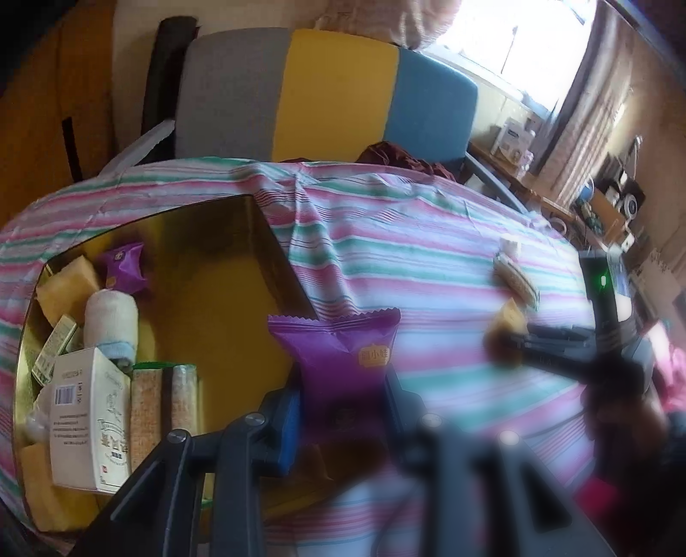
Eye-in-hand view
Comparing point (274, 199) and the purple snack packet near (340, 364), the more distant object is point (274, 199).
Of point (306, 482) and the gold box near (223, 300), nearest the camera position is point (306, 482).
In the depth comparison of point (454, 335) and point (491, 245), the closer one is point (454, 335).
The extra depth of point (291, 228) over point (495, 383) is 6.9 centimeters.
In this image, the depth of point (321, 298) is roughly 25.1 centimeters.
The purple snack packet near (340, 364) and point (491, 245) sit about 44.1 centimeters from each other.
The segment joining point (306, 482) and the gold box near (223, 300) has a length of 17.3 centimeters.
